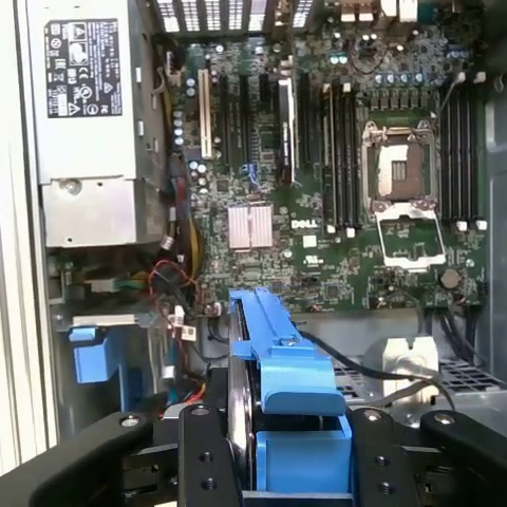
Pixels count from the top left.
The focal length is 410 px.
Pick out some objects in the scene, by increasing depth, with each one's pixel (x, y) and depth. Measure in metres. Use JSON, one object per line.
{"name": "blue plastic bracket", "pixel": [308, 462], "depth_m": 0.088}
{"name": "blue plastic bracket", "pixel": [296, 378], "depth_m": 0.092}
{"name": "black RAM slot", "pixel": [285, 163], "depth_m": 0.356}
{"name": "white plastic connector", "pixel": [188, 333], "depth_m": 0.395}
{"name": "black RAM slot", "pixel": [224, 119], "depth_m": 0.415}
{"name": "black RAM slot", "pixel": [245, 110], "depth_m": 0.417}
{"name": "black RAM slot", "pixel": [304, 104], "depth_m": 0.417}
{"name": "black RAM slot", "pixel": [329, 179], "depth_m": 0.420}
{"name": "black RAM slot", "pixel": [464, 97], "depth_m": 0.421}
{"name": "black RAM slot", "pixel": [341, 167], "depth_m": 0.422}
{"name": "black RAM slot", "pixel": [474, 99], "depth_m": 0.422}
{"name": "black RAM slot", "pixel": [350, 147], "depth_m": 0.423}
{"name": "black RAM slot", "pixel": [446, 134], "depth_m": 0.424}
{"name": "green motherboard", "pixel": [286, 236], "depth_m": 0.431}

